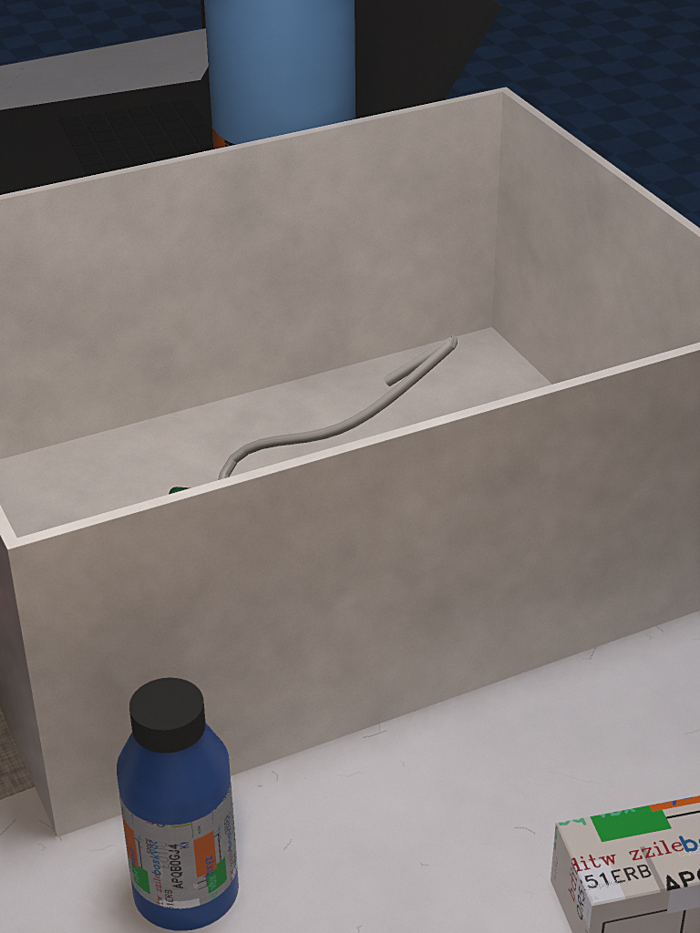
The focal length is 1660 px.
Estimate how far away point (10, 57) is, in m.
3.350
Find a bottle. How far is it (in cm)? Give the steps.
Location: (177, 809)
Edge pixels: (121, 809), (231, 799)
Size in the image = sqrt((231 - 121)^2 + (809 - 799)^2) = 110 px
True size ≈ 4.5 cm
Distance from the camera = focal length * true size / size in the image = 1660 * 4.5 / 110 = 67.9 cm
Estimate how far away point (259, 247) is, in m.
0.994
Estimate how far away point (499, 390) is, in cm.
104.9
